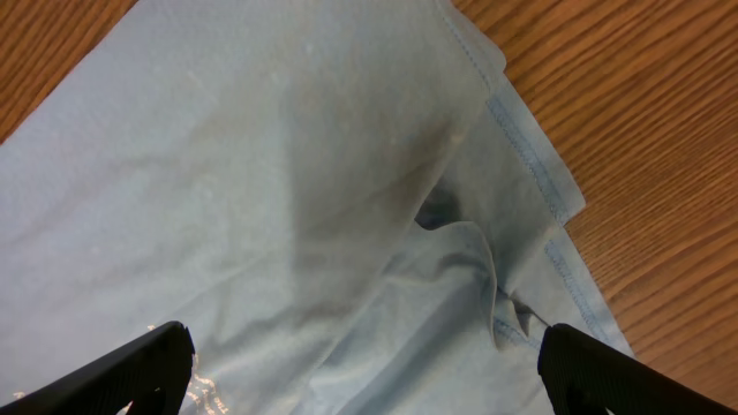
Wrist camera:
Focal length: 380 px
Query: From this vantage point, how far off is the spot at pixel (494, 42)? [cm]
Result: 17.8 cm.
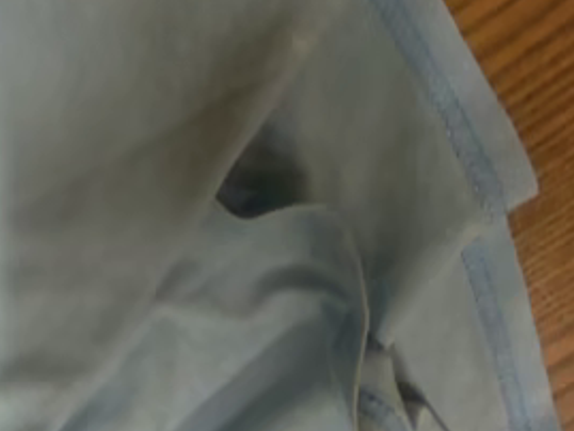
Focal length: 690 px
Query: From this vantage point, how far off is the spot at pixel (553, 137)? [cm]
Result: 21.2 cm.
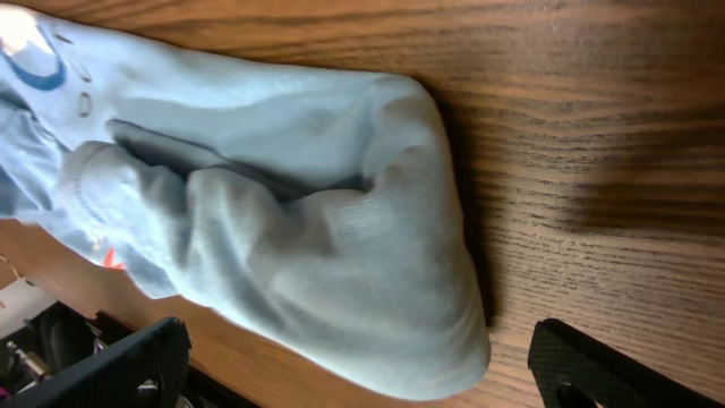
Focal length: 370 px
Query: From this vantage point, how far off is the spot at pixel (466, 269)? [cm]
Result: 10.5 cm.
